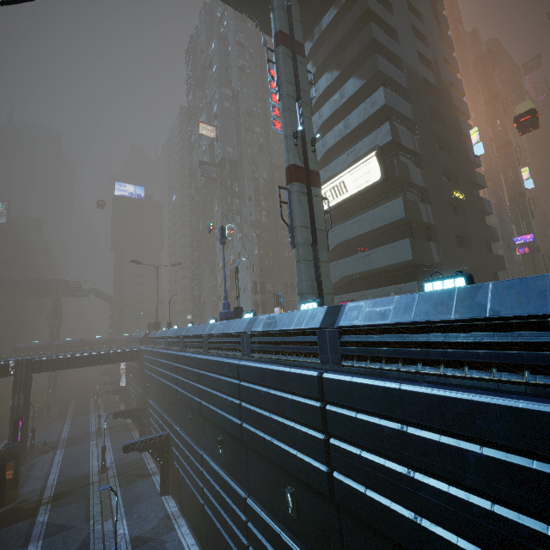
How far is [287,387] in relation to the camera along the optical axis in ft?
33.5

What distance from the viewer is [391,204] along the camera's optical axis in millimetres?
19844

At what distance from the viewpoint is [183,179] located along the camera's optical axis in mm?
79938

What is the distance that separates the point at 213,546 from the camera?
629 inches

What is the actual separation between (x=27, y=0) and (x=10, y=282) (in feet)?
298

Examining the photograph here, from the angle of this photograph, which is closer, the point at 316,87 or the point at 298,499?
the point at 298,499

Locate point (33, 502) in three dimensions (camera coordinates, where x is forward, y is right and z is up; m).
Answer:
(24.22, -21.30, -20.02)

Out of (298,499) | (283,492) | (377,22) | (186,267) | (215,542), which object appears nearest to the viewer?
(298,499)

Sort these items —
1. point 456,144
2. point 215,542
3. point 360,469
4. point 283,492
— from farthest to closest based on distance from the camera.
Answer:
point 456,144 → point 215,542 → point 283,492 → point 360,469

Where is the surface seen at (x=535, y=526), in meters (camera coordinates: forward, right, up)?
(4.51, 4.28, -4.12)

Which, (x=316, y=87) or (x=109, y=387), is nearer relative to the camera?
(x=316, y=87)

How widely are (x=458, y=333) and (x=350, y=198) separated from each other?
59.8 feet

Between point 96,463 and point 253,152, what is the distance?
48780mm

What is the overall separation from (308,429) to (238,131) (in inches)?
1962

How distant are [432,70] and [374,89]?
1026 centimetres

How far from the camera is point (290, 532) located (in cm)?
1027

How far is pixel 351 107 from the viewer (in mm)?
24719

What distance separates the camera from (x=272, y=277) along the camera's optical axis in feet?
154

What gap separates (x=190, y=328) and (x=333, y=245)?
1436 centimetres

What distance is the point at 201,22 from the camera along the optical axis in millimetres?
63469

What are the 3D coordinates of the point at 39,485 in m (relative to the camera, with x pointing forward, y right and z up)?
(27.09, -23.24, -20.70)

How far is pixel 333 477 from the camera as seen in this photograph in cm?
816

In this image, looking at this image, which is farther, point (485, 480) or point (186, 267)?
point (186, 267)
